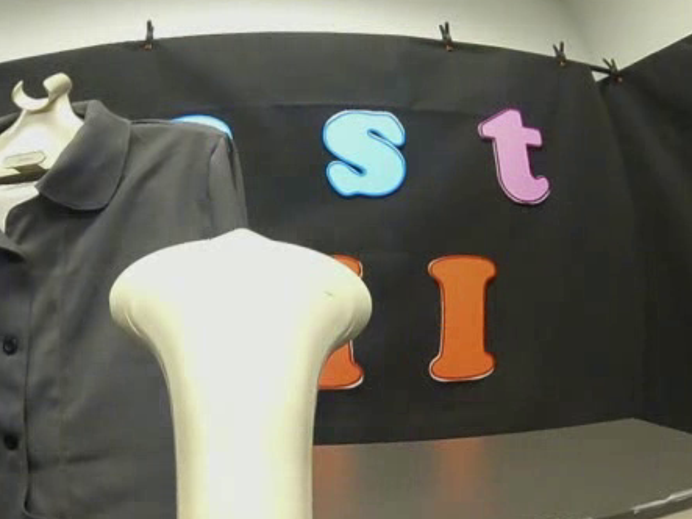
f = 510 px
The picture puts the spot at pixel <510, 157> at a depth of 1.31 metres.
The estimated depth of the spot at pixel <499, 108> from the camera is 1.35 metres.
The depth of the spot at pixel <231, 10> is 1.84 metres.
